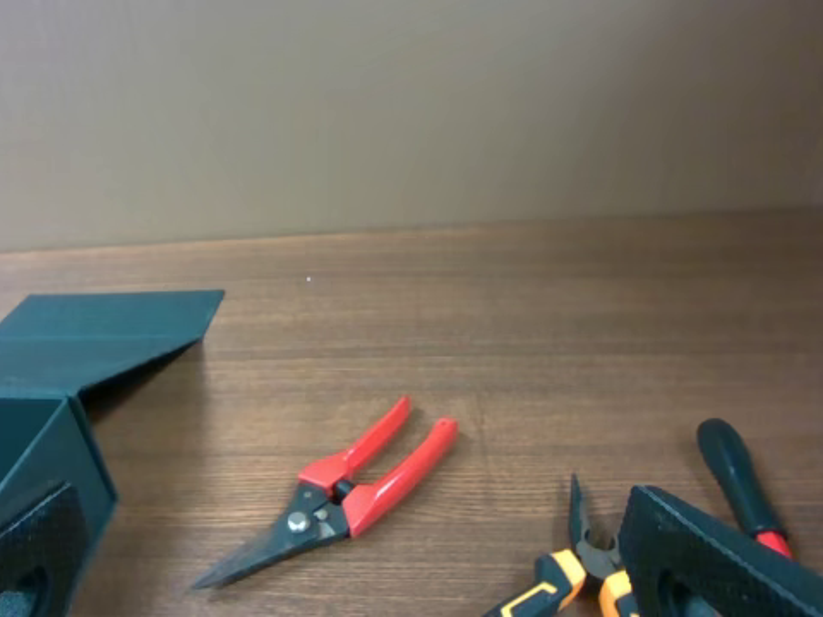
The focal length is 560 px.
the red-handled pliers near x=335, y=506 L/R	left
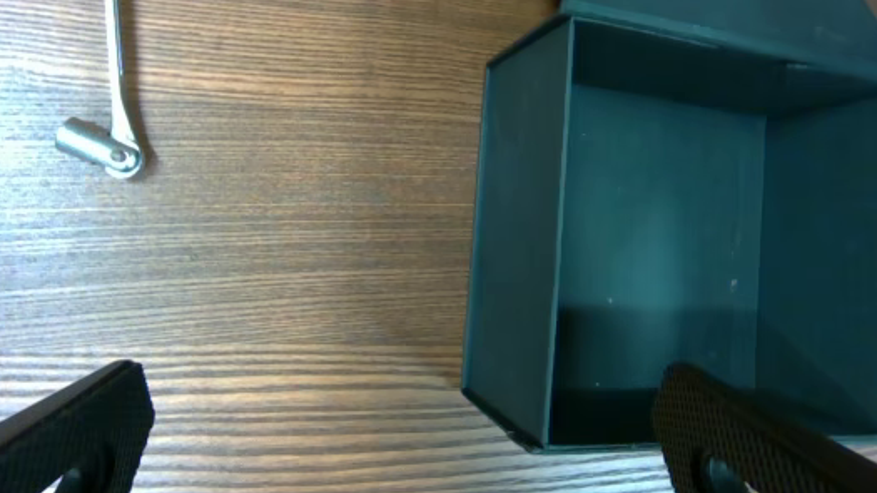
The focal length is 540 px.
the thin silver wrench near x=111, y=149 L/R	left
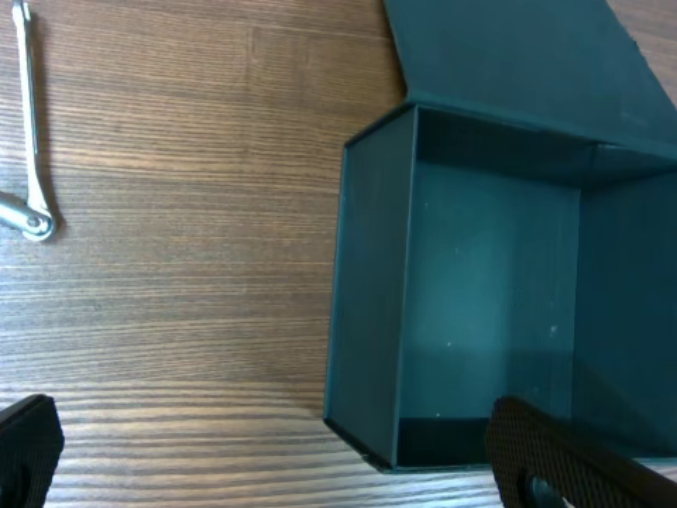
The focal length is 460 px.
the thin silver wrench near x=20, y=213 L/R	left
